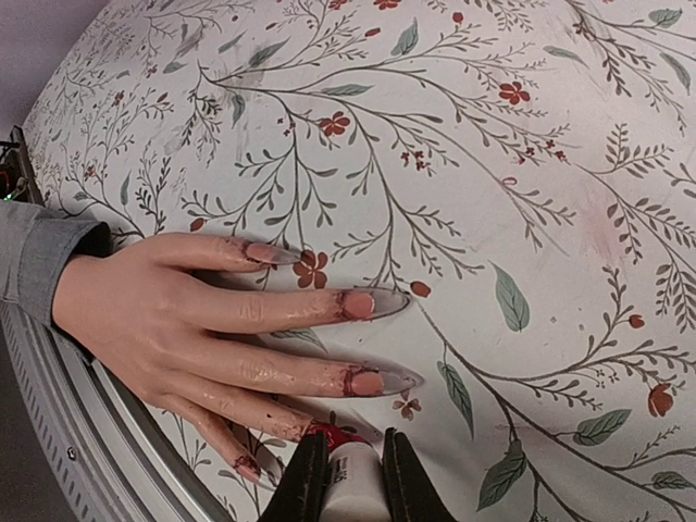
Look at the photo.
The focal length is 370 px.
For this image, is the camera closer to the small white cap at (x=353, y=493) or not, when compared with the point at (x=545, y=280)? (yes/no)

Yes

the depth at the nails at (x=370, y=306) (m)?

0.134 m

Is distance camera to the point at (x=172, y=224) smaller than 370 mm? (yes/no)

Yes

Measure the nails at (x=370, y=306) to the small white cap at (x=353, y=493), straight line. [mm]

76 mm

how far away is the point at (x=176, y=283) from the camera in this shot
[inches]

5.9 in

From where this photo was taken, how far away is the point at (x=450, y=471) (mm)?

119 mm

